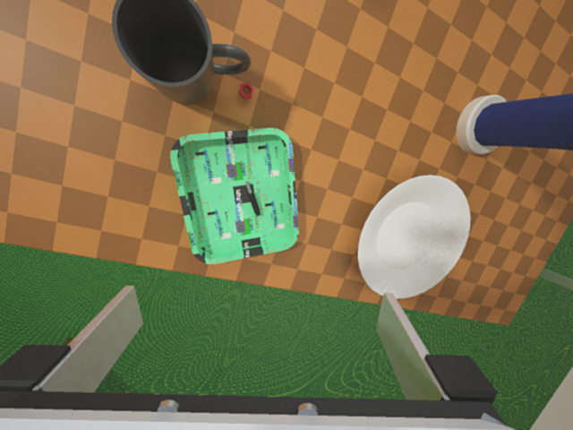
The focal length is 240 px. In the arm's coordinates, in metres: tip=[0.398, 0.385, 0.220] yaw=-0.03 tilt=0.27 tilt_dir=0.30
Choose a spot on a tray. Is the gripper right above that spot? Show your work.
Tray: at (226, 193)
Going straight down, the gripper lands at: (233, 197)
Offset right in the picture: about -0.008 m
Offset up in the picture: about 0.006 m
Picture right, in the arm's axes = (cos(yaw), sin(yaw)) = (cos(-0.03), sin(-0.03)) = (1.000, -0.030)
Picture up, in the arm's axes = (-sin(yaw), cos(yaw)) = (0.030, 1.000)
Move = offset right * picture right + offset up * picture up = -0.008 * (1.000, -0.030) + 0.006 * (0.030, 1.000) = (-0.008, 0.006) m
New position = tip + move = (0.398, 0.385) + (-0.008, 0.006) = (0.390, 0.391) m
Distance to move = sqrt((-0.008)^2 + 0.006^2) = 0.010 m
Lined up (within 0.02 m)? 0.010 < 0.02, so yes
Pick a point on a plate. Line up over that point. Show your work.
Plate: at (414, 236)
Going straight down, the gripper lands at: (233, 197)
Offset right in the picture: about 0.315 m
Offset up in the picture: about -0.080 m
Picture right, in the arm's axes = (cos(yaw), sin(yaw)) = (cos(-0.03), sin(-0.03)) = (1.000, -0.030)
Picture up, in the arm's axes = (-sin(yaw), cos(yaw)) = (0.030, 1.000)
Move = offset right * picture right + offset up * picture up = 0.315 * (1.000, -0.030) + (-0.080) * (0.030, 1.000) = (0.313, -0.089) m
New position = tip + move = (0.398, 0.385) + (0.313, -0.089) = (0.711, 0.296) m
Distance to move = sqrt(0.313^2 + (-0.089)^2) = 0.325 m
Already lined up (within 0.02 m)? 0.325 >= 0.02, so no
